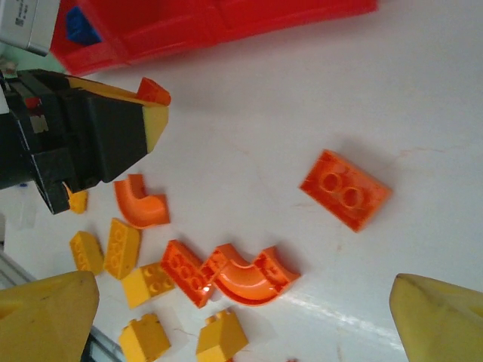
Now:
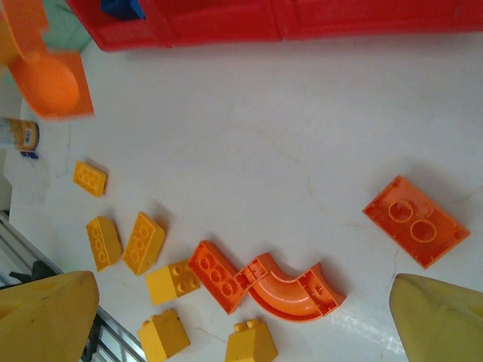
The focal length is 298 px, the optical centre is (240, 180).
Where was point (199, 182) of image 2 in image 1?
[166, 185]
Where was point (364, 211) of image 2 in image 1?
[301, 187]
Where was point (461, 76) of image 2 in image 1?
[372, 55]
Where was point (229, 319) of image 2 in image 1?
[201, 314]
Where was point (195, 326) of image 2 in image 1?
[173, 327]
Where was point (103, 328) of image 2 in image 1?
[93, 345]
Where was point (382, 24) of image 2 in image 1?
[293, 16]
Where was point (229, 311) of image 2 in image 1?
[198, 305]
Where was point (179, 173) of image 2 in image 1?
[149, 180]
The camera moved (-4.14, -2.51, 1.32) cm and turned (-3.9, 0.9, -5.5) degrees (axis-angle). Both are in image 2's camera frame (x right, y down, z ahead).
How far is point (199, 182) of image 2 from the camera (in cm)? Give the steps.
Match in image 1: (166, 185)
Lens distortion: small
Without the rotation = (166, 185) rotated by (3.9, -0.9, 5.5) degrees = (162, 157)
Shift in x = 162 - 199 = -37 px
Pixels from centre = 162 - 240 = -78 px
Depth = (focal length * move right - pixels from centre * move ahead) / shift = (298 * (-4.14) - (-78) * 1.32) / (-37) = (-1233.72 - (-102.96)) / (-37) = -1130.76 / (-37) = 30.6 cm
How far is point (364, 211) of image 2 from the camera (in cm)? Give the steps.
Match in image 1: (301, 187)
Lens distortion: small
Without the rotation = (301, 187) rotated by (3.9, -0.9, 5.5) degrees = (296, 172)
Shift in x = 296 - 364 = -68 px
Pixels from centre = 296 - 240 = 56 px
Depth = (focal length * move right - pixels from centre * move ahead) / shift = (298 * (-4.14) - 56 * 1.32) / (-68) = (-1233.72 - 73.92) / (-68) = -1307.64 / (-68) = 19.2 cm
